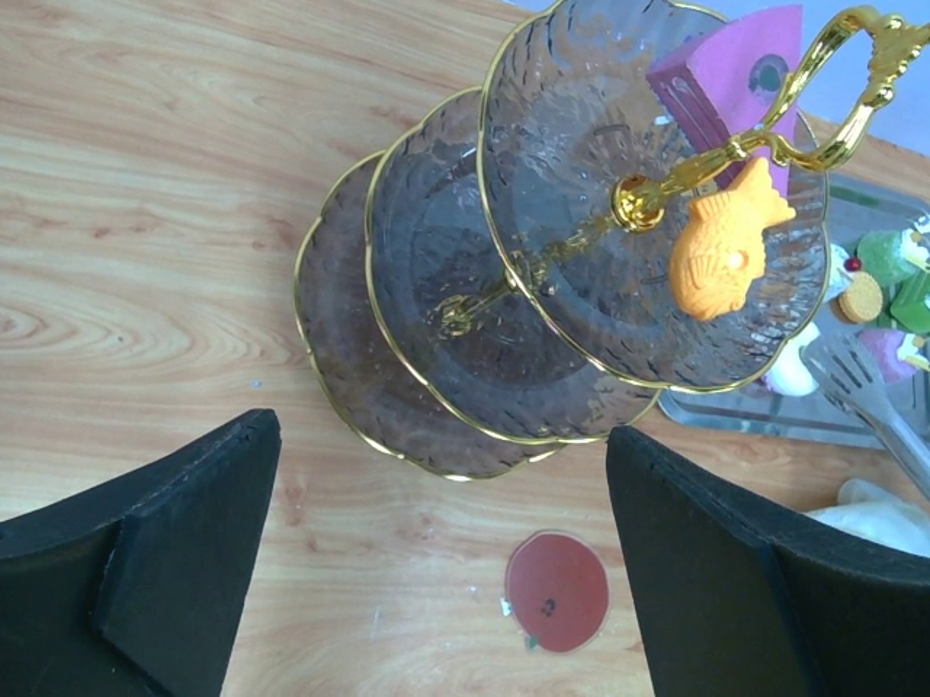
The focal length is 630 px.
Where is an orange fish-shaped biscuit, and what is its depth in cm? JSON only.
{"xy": [717, 265], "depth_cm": 23.6}
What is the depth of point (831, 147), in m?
0.159
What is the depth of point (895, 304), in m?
0.598
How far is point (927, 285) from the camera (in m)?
0.583
